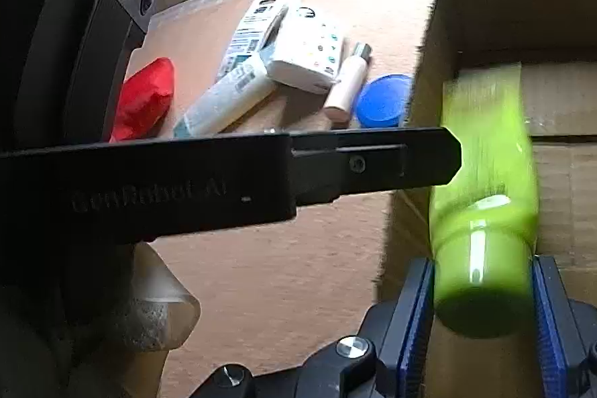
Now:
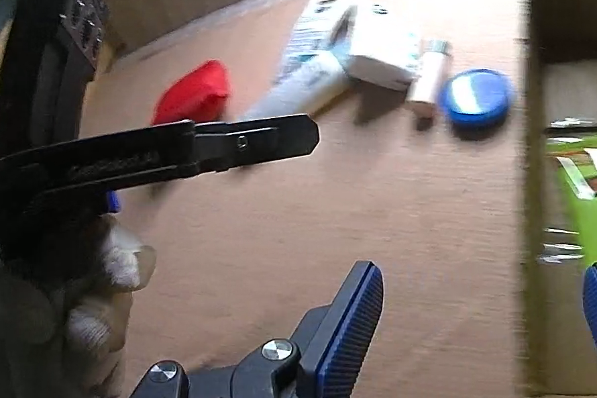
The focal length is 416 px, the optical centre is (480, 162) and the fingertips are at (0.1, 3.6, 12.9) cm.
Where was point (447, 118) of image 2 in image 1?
[358, 124]
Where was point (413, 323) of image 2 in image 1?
[311, 326]
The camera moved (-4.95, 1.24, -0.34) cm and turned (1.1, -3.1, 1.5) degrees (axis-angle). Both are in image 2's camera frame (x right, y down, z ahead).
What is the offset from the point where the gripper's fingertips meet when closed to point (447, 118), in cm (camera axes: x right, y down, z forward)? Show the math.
Same point in image 1: (358, 124)
Lens distortion: small
Corrected for the turn = (358, 124) rotated by (-1.1, 3.1, -1.5) degrees = (381, 135)
Shift in x = 381 − 447 = -66 px
Pixels from centre = 381 − 480 = -99 px
Depth = (focal length × move right − pixels from centre × move ahead) ÷ shift = (416 × (-4.95) − (-99) × (-0.34)) ÷ (-66) = (-2059.2 − 33.66) ÷ (-66) = -2092.86 ÷ (-66) = 31.7 cm
Right of the camera = (x − centre x) × depth ÷ focal length = (447 − 480) × 31.7 ÷ 416 = -2.5 cm
Down from the camera = (y − centre y) × depth ÷ focal length = (118 − 162) × 31.7 ÷ 416 = -3.4 cm
Offset = (right, down, depth) − fingertips = (-2.5, -3.4, 31.7) − (0.1, 3.6, 12.9) = (-2.6, -7.0, 18.8) cm
Would the fingertips close on that exact spot? no
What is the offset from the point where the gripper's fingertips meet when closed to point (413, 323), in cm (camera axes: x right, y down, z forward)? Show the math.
Same point in image 1: (311, 326)
Lens distortion: too large to triangulate
Depth by eye ≈ 23.8 cm
Right of the camera ≈ -4.1 cm
Down from the camera ≈ 9.8 cm
Offset = (right, down, depth) − fingertips = (-4.1, 9.8, 23.8) − (0.1, 3.6, 12.9) = (-4.2, 6.2, 10.9) cm
Would the fingertips close on that exact spot? no
